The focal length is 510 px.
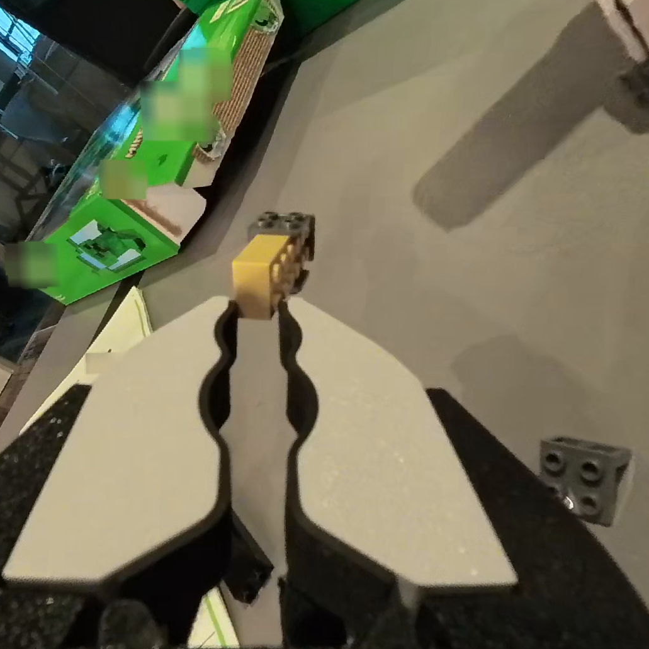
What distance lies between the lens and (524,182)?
201mm

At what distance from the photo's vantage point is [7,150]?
3.574 m

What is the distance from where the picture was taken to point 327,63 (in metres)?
0.398

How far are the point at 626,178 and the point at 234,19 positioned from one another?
0.330 meters

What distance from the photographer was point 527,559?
70mm

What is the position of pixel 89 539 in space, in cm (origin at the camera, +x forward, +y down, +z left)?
(6.3, 2.9, 3.2)

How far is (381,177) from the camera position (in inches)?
10.46

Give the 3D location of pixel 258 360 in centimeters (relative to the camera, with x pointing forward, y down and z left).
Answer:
(25.1, 1.8, 3.5)

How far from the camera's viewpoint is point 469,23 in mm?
289

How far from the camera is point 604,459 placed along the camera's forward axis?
0.414 ft

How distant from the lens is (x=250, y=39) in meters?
0.382

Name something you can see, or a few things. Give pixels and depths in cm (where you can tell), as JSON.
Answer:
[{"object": "grey studded brick", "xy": [585, 486], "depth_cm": 12.9}, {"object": "tan brick", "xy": [264, 281], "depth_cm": 12.9}, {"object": "desk", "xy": [630, 323], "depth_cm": 14.9}, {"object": "dark grey plate", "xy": [282, 221], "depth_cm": 15.7}, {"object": "green cardboard box", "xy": [146, 205]}]
